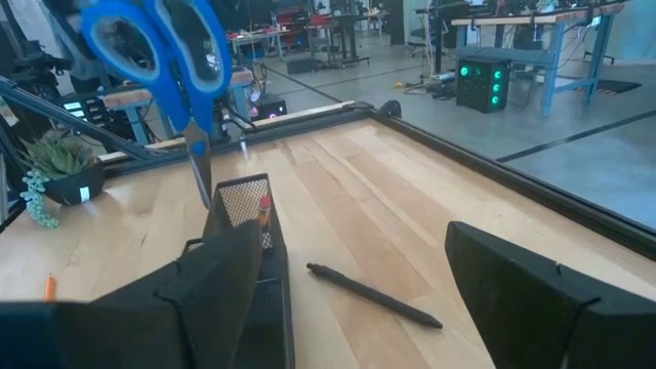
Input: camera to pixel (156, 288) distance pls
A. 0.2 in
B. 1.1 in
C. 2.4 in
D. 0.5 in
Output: C.
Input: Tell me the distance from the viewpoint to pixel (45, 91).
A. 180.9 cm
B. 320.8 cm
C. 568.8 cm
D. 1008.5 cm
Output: A.
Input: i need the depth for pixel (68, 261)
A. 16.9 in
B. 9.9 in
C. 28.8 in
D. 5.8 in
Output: A.
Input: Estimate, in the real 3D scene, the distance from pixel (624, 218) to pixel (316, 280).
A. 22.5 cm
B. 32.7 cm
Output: B.
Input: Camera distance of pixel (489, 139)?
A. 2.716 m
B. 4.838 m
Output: A.
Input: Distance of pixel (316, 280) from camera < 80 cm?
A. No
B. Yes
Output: B.
